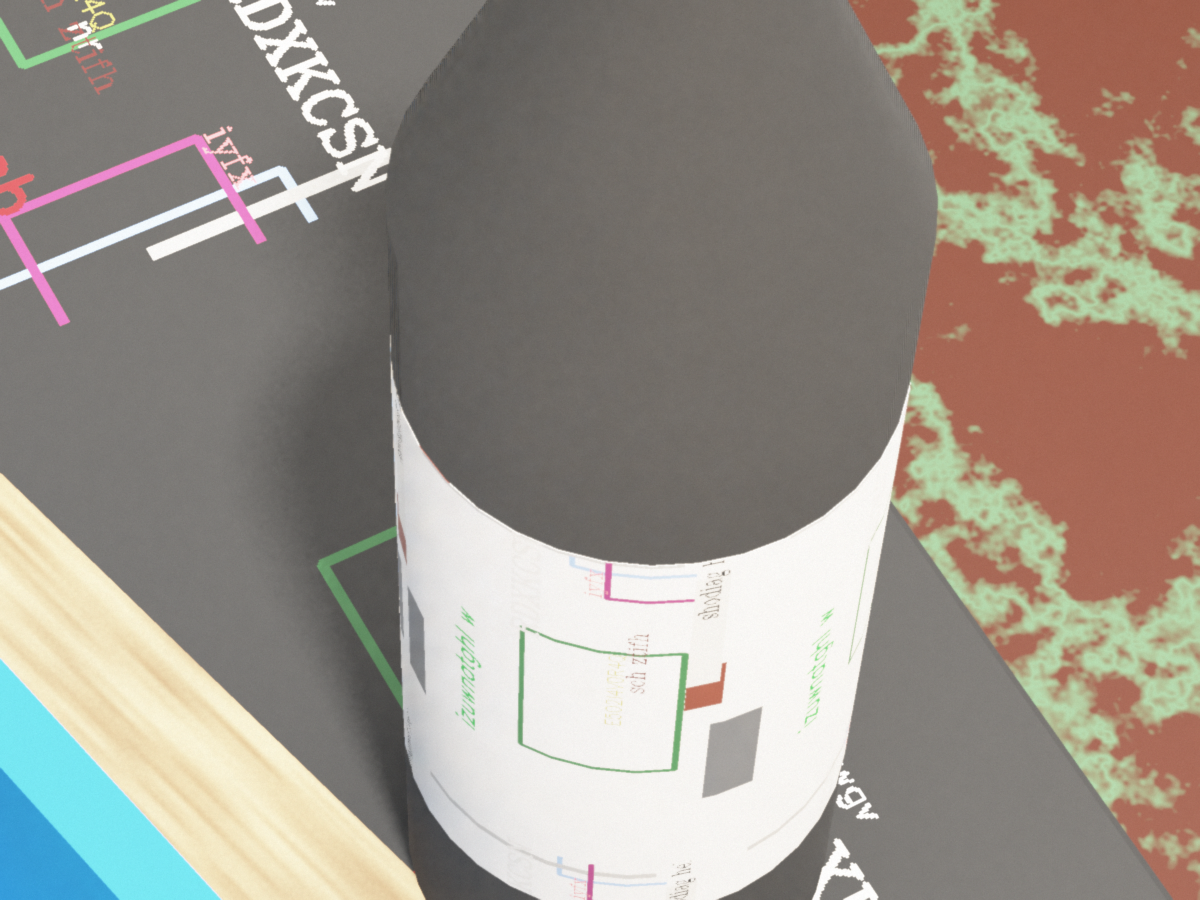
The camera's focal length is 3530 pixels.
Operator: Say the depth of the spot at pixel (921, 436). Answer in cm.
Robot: Approximately 170.3 cm.
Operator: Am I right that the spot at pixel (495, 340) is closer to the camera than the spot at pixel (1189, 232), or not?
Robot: yes
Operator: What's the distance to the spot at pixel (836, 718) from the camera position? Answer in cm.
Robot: About 56.7 cm.
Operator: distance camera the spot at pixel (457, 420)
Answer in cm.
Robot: The depth is 48.4 cm.
